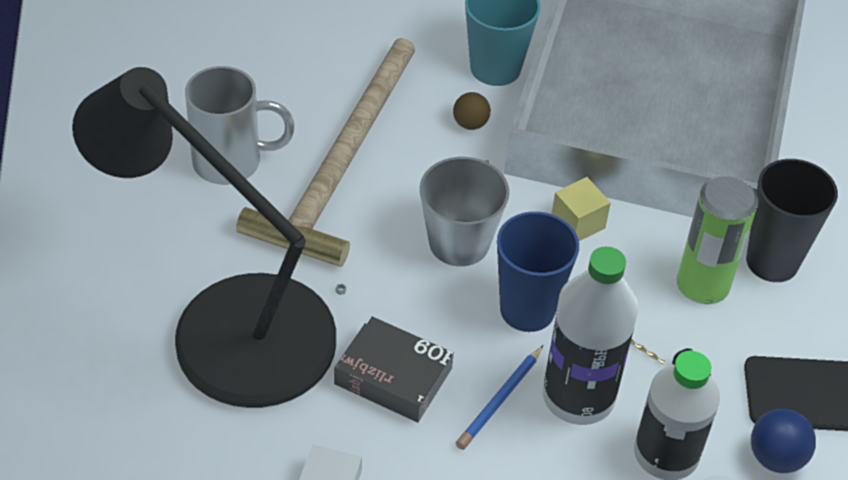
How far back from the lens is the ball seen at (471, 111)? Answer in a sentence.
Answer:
From where the picture was taken, the ball seen at (471, 111) is about 161 cm away.
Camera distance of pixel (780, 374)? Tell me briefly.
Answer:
The z-distance from the camera to pixel (780, 374) is 144 cm.
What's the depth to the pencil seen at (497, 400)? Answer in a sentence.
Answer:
The image puts the pencil seen at (497, 400) at a depth of 141 cm.
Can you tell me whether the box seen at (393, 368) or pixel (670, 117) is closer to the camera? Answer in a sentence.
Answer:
For the box seen at (393, 368) versus pixel (670, 117), closer to the camera is the box seen at (393, 368).
